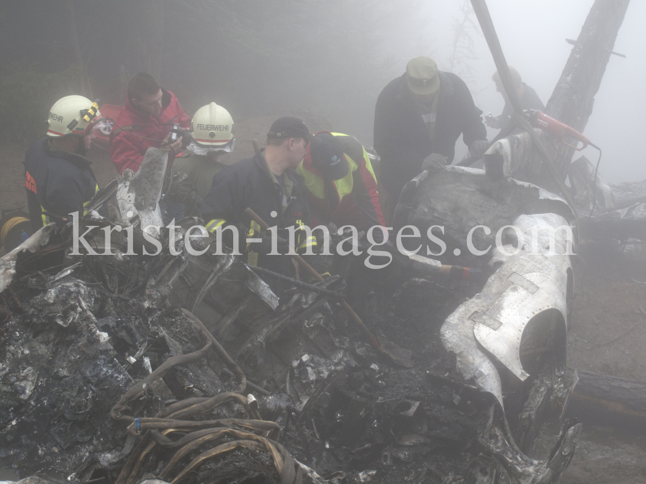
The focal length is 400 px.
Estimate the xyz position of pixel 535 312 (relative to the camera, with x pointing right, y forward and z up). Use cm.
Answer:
(126, 236, -42)

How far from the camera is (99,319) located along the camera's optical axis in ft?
6.12

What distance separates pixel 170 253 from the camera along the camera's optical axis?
2279 millimetres

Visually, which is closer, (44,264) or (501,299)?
(44,264)

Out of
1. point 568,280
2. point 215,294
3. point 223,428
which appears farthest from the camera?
point 568,280

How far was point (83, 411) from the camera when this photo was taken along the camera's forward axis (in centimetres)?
156

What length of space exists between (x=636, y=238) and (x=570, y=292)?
160 inches

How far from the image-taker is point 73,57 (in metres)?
8.30

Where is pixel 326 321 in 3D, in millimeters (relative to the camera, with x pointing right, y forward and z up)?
(24, 2648, -535)

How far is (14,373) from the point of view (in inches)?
62.2

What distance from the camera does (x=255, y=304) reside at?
8.06 ft

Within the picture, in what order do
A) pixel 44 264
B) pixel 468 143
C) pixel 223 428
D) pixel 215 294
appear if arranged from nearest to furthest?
pixel 223 428 → pixel 44 264 → pixel 215 294 → pixel 468 143

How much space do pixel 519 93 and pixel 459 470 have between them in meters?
6.73

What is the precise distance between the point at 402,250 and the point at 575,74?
5.09 m

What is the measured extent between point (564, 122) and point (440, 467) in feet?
19.1

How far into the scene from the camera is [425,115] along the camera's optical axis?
425 cm

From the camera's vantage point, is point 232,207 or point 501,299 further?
point 232,207

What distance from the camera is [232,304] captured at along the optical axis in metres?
2.43

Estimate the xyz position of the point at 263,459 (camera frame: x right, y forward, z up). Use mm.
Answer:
(-216, 1444, -797)

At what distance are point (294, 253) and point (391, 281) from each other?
2.79 ft

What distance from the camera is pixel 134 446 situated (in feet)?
5.05

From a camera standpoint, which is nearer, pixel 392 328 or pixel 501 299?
pixel 501 299

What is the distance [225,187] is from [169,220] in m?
0.78
